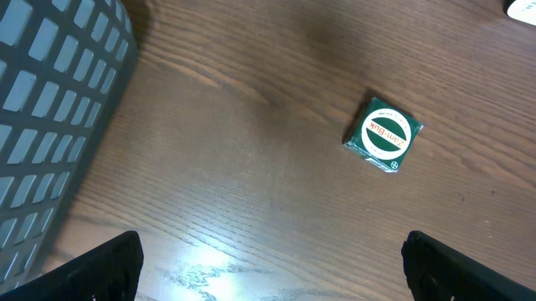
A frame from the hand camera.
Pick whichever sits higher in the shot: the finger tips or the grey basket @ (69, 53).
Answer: the grey basket @ (69, 53)
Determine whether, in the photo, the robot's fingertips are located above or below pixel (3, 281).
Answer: above
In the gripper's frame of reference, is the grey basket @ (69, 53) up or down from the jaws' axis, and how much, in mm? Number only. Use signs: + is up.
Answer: 50
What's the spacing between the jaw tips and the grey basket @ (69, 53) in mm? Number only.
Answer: 206
